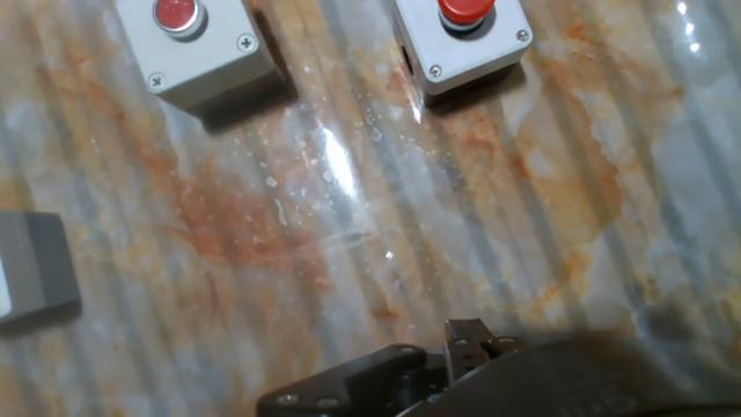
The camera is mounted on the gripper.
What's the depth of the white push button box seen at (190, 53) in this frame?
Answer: Looks like 322 mm.
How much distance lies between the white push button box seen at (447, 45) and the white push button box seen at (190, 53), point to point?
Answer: They're about 159 mm apart.
